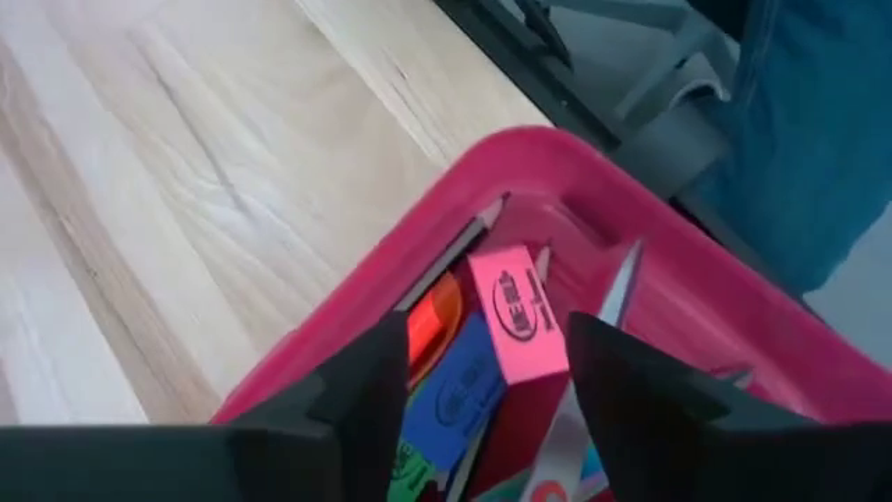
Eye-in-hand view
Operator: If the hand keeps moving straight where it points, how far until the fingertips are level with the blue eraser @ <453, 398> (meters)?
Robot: 0.016 m
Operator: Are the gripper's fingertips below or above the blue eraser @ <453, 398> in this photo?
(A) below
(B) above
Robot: (B)
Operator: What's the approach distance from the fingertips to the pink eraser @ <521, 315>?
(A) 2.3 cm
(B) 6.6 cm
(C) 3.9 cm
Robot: (A)
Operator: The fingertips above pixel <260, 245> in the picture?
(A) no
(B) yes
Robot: (A)
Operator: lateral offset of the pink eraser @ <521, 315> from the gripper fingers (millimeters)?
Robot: right: 11 mm
